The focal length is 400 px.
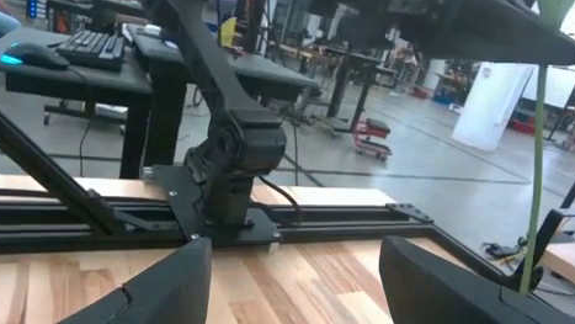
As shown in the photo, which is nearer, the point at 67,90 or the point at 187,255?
the point at 187,255

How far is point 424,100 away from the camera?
18.046 ft

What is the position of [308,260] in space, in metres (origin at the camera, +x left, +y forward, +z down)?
(-0.026, 0.509, 0.126)

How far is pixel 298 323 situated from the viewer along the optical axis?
0.391 metres

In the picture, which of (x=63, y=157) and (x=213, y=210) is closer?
(x=213, y=210)

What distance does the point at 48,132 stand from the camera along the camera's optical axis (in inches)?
107.56

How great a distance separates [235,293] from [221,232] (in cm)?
8.6

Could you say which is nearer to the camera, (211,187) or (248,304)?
(248,304)

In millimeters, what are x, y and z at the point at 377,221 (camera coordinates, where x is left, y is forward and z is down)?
(-142, 646, 95)

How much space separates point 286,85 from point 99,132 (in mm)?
2412

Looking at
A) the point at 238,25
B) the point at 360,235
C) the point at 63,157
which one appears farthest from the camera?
the point at 63,157

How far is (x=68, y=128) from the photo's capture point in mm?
2876

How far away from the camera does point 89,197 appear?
1.258 feet

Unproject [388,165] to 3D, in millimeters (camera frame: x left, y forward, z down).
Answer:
(-981, 4008, 42)

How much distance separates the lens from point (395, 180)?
3.663m

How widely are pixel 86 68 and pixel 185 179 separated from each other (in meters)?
0.496

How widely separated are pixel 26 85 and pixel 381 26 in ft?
2.722

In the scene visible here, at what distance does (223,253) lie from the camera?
47.0 centimetres

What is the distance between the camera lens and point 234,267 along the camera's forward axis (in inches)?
17.60

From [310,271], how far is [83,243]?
0.858 ft

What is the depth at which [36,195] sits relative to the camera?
0.443 m

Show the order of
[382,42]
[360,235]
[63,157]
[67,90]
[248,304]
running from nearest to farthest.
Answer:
1. [382,42]
2. [248,304]
3. [360,235]
4. [67,90]
5. [63,157]

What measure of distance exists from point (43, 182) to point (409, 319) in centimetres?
36.7
